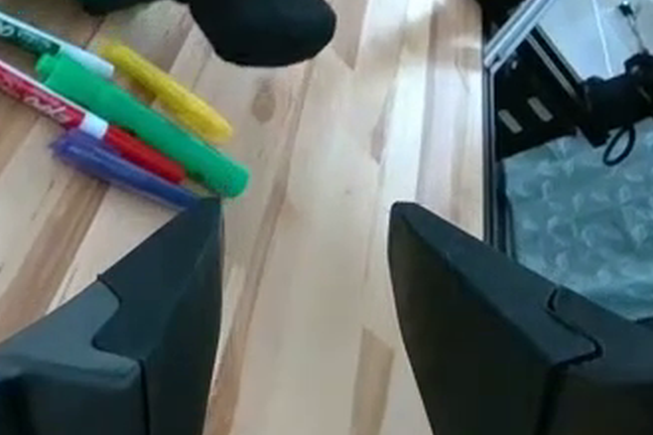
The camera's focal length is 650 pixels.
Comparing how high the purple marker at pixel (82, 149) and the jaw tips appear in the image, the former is higher.
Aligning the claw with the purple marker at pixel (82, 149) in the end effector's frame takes 4 inches left and 2 inches down.
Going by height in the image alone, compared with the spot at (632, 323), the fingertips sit higher.
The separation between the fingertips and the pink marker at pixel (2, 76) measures 8 inches.
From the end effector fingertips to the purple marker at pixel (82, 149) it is 8 inches.
